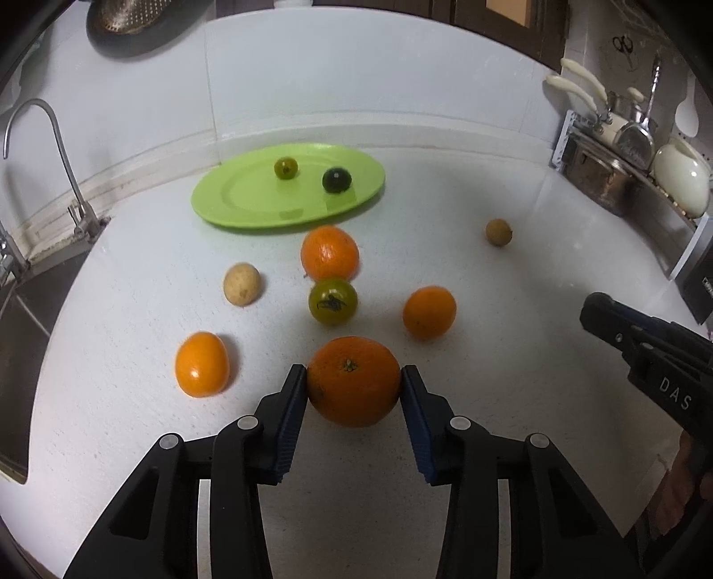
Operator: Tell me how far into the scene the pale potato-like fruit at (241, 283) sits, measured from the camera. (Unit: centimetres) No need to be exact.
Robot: 16 centimeters
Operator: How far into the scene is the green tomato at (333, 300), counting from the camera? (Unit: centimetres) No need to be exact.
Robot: 15 centimeters
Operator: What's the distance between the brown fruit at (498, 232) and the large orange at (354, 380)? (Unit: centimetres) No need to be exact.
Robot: 20 centimeters
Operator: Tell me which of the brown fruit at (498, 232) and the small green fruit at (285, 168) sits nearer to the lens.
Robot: The brown fruit
